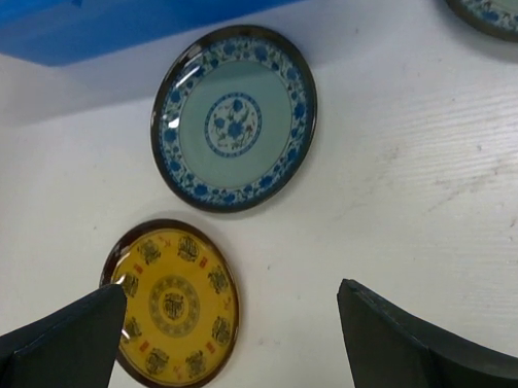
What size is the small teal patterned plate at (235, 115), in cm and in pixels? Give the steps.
Real size ≈ 14.6 cm
Opposite edges: (233, 27), (233, 211)
Apparent size = 211 - 27 = 184 px
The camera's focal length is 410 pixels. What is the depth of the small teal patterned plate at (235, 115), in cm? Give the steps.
Distance = focal length * real size / apparent size = 410 * 14.6 / 184 = 32.5 cm
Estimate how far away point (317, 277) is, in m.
0.30
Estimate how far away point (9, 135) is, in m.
0.47
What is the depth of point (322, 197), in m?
0.30
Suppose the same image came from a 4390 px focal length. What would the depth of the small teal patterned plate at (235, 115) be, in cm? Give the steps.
Distance = focal length * real size / apparent size = 4390 * 14.6 / 184 = 348.3 cm
